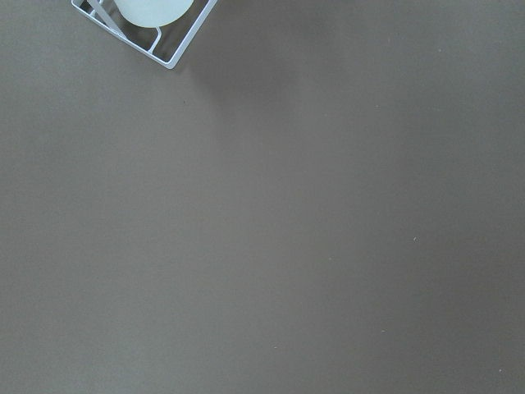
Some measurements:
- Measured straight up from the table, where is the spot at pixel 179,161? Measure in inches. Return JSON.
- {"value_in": 0.0}
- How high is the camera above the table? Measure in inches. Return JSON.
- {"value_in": 16.0}
